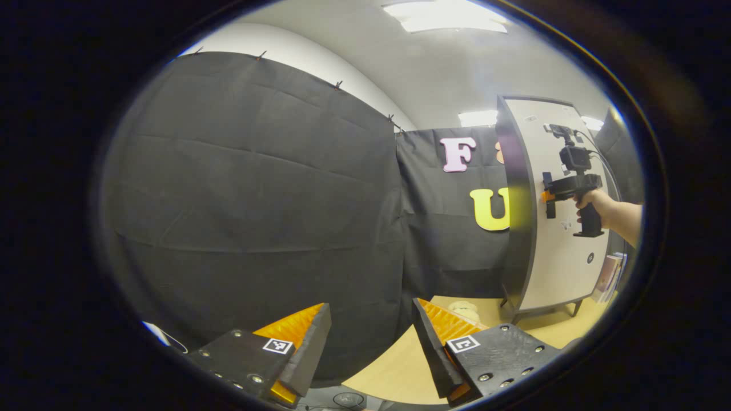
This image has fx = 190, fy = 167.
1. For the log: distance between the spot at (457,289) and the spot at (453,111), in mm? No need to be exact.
Best guess: 3068 millimetres.
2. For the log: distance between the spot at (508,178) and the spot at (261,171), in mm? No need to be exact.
Best guess: 1031 millimetres.
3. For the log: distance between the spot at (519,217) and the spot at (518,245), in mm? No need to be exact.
Best guess: 120 millimetres.
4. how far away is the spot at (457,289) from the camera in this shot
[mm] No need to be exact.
997 millimetres or so.
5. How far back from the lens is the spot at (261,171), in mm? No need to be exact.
The depth is 590 millimetres.
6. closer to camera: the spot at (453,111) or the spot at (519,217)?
The spot at (519,217), by the look of it.
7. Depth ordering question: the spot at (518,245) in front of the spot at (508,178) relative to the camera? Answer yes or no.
yes
